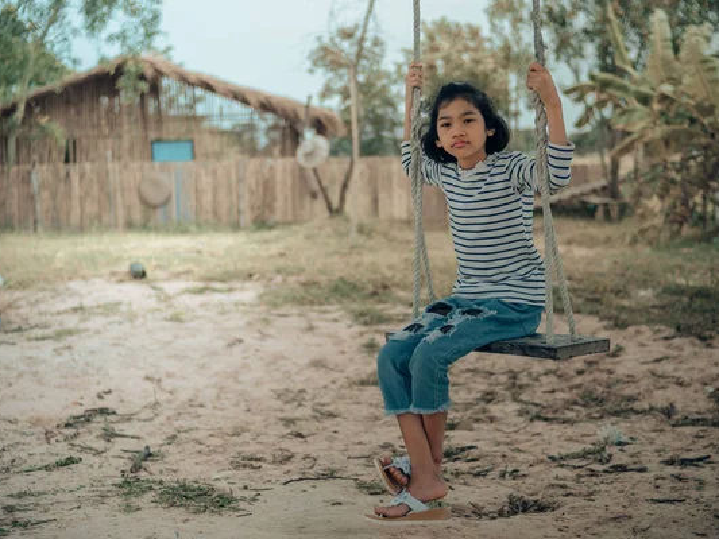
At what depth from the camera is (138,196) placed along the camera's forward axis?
19.2m

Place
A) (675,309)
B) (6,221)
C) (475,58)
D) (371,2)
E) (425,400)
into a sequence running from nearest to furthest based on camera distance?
1. (425,400)
2. (675,309)
3. (371,2)
4. (6,221)
5. (475,58)

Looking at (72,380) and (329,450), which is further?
(72,380)

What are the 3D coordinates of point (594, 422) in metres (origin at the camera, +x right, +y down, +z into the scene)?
(1.34, 0.87, 5.04)

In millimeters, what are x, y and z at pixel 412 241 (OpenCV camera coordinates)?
(907, -477, 15147)

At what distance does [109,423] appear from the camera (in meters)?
5.12

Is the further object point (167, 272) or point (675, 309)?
point (167, 272)

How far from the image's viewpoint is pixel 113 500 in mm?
3719

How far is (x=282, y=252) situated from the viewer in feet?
42.5

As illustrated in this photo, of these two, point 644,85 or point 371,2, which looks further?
point 371,2

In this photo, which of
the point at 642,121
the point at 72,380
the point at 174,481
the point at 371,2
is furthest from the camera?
the point at 371,2

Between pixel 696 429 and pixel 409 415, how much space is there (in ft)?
7.73

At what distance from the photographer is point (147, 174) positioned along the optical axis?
62.7 ft

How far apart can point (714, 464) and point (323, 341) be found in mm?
3598

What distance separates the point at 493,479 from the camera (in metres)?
4.10

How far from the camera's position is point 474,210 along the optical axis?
10.8ft

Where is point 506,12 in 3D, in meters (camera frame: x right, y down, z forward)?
(3.88, -6.78, 23.21)

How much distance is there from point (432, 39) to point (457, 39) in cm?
84

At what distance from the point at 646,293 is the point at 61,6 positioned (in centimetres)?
948

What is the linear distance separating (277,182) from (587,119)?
402 inches

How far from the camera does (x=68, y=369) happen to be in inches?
244

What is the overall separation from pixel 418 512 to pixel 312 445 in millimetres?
1818

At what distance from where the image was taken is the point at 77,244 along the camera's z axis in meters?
15.3
